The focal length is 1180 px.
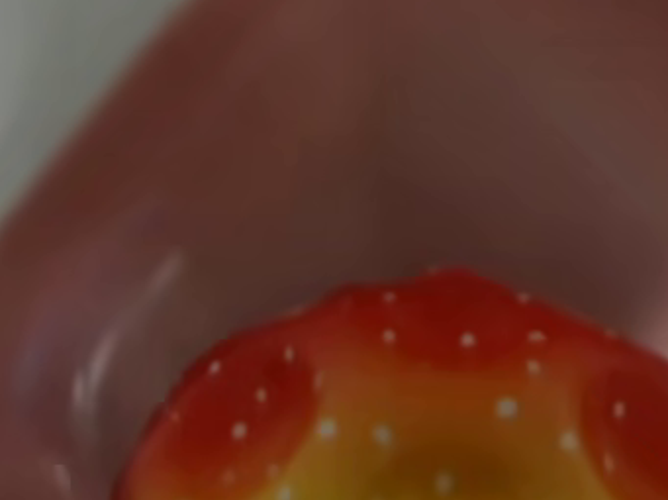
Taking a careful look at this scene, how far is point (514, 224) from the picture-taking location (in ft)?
0.48

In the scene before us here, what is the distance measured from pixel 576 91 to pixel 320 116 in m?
0.03

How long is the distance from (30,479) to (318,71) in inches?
2.69

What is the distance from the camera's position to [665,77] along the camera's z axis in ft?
0.46

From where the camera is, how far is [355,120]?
0.480 ft

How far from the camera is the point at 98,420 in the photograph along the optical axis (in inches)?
6.32

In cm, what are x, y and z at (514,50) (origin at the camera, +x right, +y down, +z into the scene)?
(2.2, -2.4, 14.2)

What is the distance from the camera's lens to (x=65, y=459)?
0.532ft

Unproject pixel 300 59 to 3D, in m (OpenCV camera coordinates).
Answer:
(-0.004, -0.023, 0.146)

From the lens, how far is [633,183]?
0.471 ft

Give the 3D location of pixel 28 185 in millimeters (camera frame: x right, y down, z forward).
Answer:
(-39, -8, 154)

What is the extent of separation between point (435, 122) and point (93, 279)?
0.05 m

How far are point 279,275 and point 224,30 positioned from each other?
31mm

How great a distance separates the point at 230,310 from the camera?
0.506ft

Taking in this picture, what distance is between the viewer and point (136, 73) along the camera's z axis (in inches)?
5.85

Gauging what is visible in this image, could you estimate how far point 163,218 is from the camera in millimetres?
153
